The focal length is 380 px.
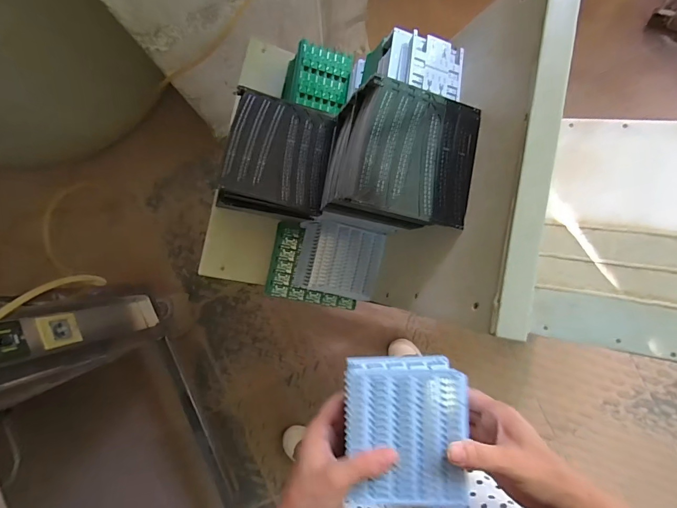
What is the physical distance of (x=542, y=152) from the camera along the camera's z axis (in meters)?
0.38

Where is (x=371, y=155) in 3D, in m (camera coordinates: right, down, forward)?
(0.037, -0.109, 0.428)

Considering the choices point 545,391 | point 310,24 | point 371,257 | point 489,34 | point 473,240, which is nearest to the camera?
point 473,240

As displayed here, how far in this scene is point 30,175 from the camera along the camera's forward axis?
1251 mm

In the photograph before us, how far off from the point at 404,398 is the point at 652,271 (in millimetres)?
574

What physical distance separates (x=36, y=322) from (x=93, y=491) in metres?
0.85

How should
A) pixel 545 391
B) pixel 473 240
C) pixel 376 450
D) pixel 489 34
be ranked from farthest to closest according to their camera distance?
pixel 545 391 > pixel 489 34 > pixel 473 240 > pixel 376 450

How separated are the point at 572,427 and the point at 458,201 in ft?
3.37

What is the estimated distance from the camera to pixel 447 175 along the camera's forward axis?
457mm

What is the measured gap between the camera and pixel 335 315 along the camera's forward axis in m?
1.16

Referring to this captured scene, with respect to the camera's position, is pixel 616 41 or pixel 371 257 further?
pixel 616 41

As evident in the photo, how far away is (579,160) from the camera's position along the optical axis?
73.8 centimetres

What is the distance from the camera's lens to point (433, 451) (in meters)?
0.34

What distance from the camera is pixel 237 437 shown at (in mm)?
1114

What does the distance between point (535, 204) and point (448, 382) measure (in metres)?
0.19

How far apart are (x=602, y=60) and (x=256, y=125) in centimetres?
130.2

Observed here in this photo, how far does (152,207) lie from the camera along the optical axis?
1161mm

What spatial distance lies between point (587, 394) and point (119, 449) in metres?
1.41

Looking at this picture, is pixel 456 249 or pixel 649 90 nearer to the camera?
pixel 456 249

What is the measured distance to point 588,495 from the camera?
31.4 cm

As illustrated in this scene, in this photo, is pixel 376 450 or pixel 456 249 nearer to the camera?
pixel 376 450

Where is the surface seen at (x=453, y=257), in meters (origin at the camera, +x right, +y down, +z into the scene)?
(0.140, 0.005, 0.468)

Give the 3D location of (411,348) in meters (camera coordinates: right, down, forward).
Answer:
(0.211, 0.271, 1.108)
